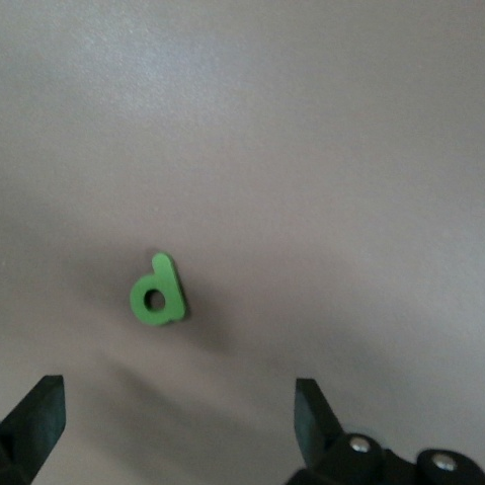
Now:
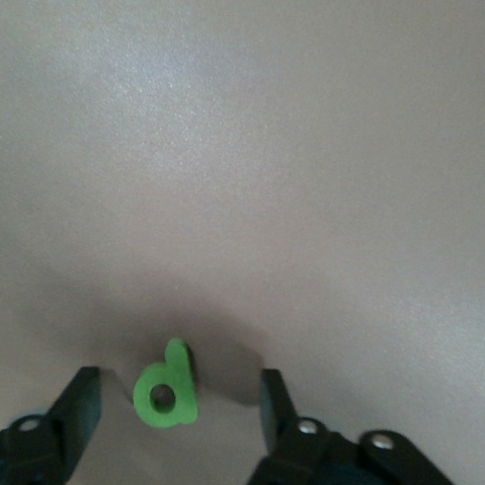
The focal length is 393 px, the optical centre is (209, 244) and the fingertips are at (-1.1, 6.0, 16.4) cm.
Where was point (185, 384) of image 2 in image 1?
[172, 287]
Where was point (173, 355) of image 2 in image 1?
[159, 265]
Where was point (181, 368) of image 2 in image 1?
[167, 274]
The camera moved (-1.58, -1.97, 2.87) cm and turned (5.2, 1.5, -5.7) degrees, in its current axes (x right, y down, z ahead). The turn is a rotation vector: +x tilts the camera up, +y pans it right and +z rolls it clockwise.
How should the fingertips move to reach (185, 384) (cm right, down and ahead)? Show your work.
Match in image 1: (172, 287)
Lens distortion: small
Without the rotation = (172, 287) rotated by (-5.2, -1.5, 5.7) degrees = (155, 319)
Shift in y = 319 - 384 = -65 px
Pixels from centre = 319 - 244 = 75 px
Depth = (focal length * move down - pixels from centre * move ahead) / shift = (393 * (-1.97) - 75 * 2.87) / (-65) = (-774.21 - 215.25) / (-65) = -989.46 / (-65) = 15.2 cm
Right of the camera = (x - centre x) * depth / focal length = (185 - 209) * 15.2 / 393 = -0.9 cm
Down from the camera = (y - centre y) * depth / focal length = (384 - 244) * 15.2 / 393 = 5.4 cm
From the fingertips = (right, down, depth) - fingertips = (-0.9, 5.4, 15.2) - (-1.1, 6.0, 16.4) = (0.2, -0.6, -1.2) cm
Is that point where the fingertips would close? yes
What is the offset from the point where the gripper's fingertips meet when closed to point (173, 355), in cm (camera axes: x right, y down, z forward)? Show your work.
Match in image 1: (159, 265)
Lens distortion: small
Without the rotation = (159, 265) rotated by (-5.2, -1.5, 5.7) degrees = (144, 295)
Shift in y = 295 - 355 = -60 px
Pixels from centre = 295 - 244 = 51 px
Depth = (focal length * move down - pixels from centre * move ahead) / shift = (393 * (-1.97) - 51 * 2.87) / (-60) = (-774.21 - 146.37) / (-60) = -920.58 / (-60) = 15.3 cm
Right of the camera = (x - centre x) * depth / focal length = (173 - 209) * 15.3 / 393 = -1.4 cm
Down from the camera = (y - centre y) * depth / focal length = (355 - 244) * 15.3 / 393 = 4.3 cm
From the fingertips = (right, down, depth) - fingertips = (-1.4, 4.3, 15.3) - (-1.1, 6.0, 16.4) = (-0.3, -1.7, -1.1) cm
Is that point where the fingertips would close? maybe
